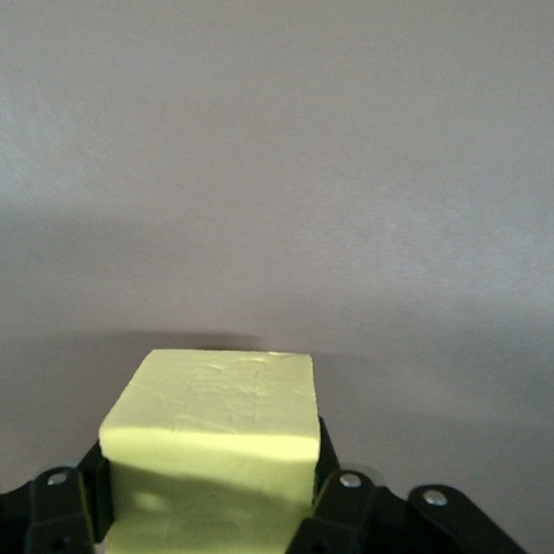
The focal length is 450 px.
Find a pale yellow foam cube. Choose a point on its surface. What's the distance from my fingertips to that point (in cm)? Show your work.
Where the fingertips would meet: at (219, 451), depth ≈ 16.4 cm
Pale yellow foam cube: at (211, 432), depth ≈ 12.2 cm
Ahead = object depth - fingertip depth = 12.2 - 16.4 = -4.2 cm
Right of the fingertips ≈ 0.1 cm
Down from the fingertips ≈ -2.1 cm
Total distance = sqrt(ahead^2 + right^2 + down^2) = sqrt((-4.2)^2 + 0.1^2 + (-2.1)^2) = 4.7 cm
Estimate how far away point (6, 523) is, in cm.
10.4
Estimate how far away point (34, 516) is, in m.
0.096
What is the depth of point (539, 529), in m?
0.231
